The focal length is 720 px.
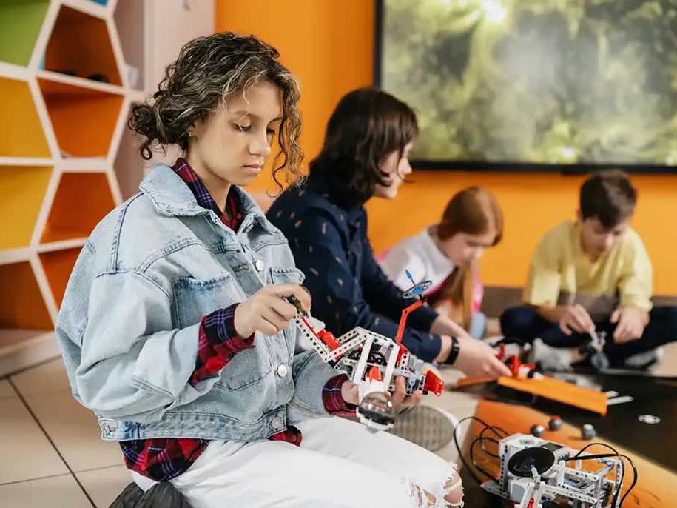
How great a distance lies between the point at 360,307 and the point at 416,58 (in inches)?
67.8

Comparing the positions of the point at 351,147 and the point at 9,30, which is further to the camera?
the point at 9,30

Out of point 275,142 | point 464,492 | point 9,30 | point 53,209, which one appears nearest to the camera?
point 464,492

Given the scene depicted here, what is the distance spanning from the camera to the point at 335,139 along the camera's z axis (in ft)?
4.91

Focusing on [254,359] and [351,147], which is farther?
[351,147]

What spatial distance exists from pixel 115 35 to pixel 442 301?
4.38 feet

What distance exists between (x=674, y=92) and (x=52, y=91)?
2.25 meters

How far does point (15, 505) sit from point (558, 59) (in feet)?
7.89

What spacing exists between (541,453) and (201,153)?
0.73 meters

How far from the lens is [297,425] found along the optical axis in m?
1.08

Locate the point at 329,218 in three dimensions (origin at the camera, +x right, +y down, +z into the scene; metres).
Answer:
(-0.02, -0.07, 1.42)

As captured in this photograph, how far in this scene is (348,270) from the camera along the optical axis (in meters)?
1.42

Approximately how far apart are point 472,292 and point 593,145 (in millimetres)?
940

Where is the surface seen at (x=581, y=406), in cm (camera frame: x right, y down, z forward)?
(58, 36, 170)

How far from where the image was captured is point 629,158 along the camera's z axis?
2.80 metres

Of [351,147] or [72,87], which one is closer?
[351,147]

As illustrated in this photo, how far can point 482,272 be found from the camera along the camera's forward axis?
2.98m

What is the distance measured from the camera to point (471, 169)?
289 centimetres

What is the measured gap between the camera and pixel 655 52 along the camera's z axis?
108 inches

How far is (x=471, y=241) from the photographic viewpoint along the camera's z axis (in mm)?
2150

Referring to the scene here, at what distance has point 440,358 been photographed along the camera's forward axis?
57.0 inches

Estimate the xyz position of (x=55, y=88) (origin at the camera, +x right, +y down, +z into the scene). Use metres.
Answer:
(-0.89, -0.52, 2.26)

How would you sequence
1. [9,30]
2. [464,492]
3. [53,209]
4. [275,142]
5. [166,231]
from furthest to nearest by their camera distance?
[275,142]
[53,209]
[9,30]
[464,492]
[166,231]
